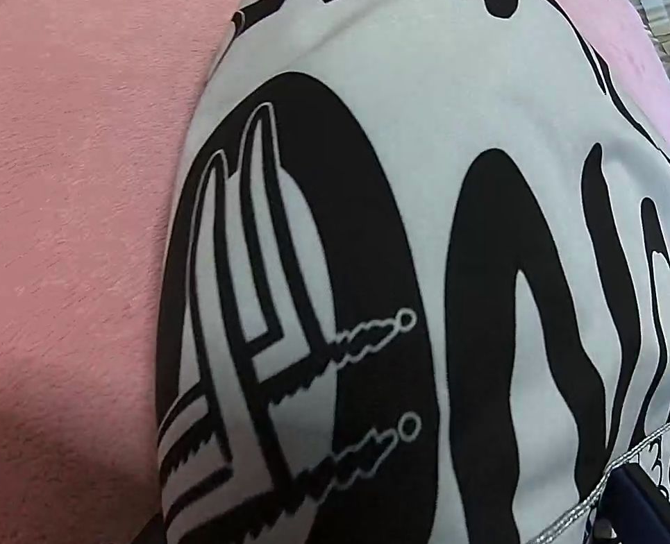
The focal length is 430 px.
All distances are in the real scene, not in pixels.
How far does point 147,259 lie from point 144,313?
0.015 metres

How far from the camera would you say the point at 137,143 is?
12.0cm

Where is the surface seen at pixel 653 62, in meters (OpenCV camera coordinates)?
(0.442, -0.345, 0.459)

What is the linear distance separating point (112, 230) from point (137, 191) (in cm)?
1.4

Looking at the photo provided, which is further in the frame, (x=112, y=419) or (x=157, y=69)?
(x=157, y=69)

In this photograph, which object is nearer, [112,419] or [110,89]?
[112,419]

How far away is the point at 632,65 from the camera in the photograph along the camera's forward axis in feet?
1.304

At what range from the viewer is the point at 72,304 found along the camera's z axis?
9.8 cm

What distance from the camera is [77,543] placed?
7.9 centimetres

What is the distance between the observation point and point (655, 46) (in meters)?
0.808

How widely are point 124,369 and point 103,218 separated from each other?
42 millimetres

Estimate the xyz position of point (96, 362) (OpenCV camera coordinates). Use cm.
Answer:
(-6.2, 2.0, 9.7)

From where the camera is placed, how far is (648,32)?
2.692ft

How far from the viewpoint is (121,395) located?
3.83 inches

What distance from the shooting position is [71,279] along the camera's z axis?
99mm

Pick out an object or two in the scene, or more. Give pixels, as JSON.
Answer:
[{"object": "pink bed cover", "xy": [21, 187]}]

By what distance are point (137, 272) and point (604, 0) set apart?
0.691m
